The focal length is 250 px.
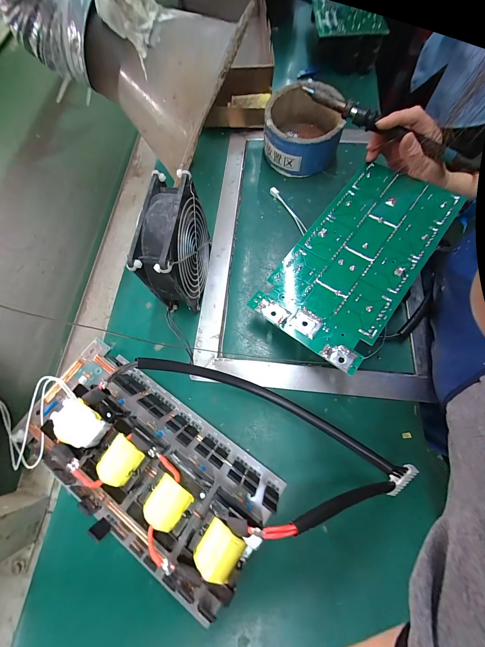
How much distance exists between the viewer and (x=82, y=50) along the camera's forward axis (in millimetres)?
256

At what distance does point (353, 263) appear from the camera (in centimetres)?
30.2

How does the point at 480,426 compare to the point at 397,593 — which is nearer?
the point at 480,426

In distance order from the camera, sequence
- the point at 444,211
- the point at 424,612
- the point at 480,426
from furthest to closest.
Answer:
the point at 444,211 → the point at 480,426 → the point at 424,612

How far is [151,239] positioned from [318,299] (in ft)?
0.627

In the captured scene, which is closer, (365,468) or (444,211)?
(365,468)

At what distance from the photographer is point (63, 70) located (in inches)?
11.06

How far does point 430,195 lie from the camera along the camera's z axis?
0.329 m

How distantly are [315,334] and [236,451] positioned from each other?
15.6 centimetres

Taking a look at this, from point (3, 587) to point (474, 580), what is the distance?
1.304 feet

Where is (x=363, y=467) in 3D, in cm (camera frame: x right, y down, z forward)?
(12.9, 15.4, 26.5)

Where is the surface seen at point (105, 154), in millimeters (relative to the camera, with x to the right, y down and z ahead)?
(-242, -298, 437)

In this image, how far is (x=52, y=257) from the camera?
0.385 metres

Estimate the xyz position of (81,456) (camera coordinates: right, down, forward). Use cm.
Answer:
(-15.7, 13.1, 24.3)

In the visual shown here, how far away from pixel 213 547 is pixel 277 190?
0.461m

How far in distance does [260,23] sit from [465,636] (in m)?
0.832

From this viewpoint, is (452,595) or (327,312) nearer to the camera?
(452,595)

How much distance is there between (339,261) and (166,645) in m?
0.428

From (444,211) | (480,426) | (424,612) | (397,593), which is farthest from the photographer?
(444,211)

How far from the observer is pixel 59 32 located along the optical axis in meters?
0.250

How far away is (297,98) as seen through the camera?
411 mm

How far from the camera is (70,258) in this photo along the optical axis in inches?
15.51

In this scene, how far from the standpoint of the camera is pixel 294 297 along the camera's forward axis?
0.964 ft
